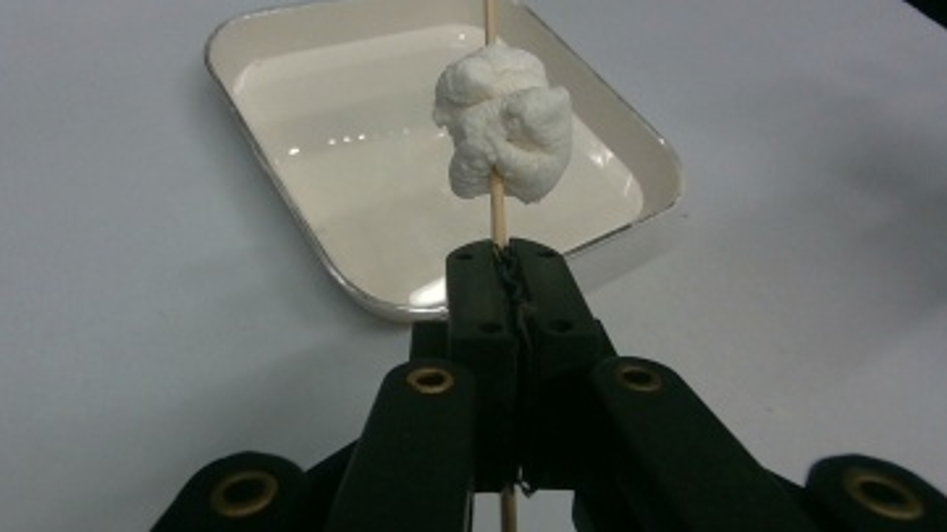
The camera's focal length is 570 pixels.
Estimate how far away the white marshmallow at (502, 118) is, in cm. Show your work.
Real size ≈ 2.3 cm
Edge pixels: (502, 45), (502, 176)
Size in pixels = 176 − 45 = 131 px
Distance = focal length × real size / size in pixels = 570 × 2.3 / 131 = 10.0 cm
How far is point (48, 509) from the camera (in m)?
0.13
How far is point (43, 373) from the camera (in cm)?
15.1
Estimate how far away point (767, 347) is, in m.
0.21
